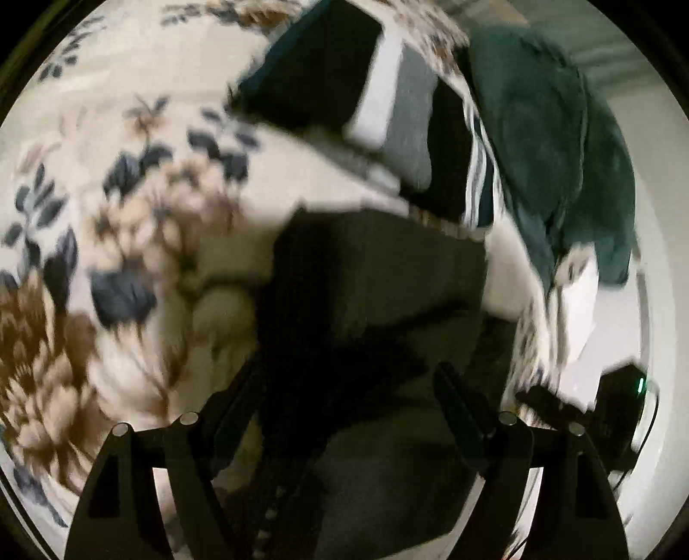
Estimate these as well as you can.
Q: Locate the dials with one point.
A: no dials in view
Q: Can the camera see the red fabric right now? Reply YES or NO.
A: NO
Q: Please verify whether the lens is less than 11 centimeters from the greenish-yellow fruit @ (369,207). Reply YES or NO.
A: not in the image
Q: What's the camera's distance to the floral bedspread @ (129,207), in centimetres? A rough figure will do.
A: 14 centimeters
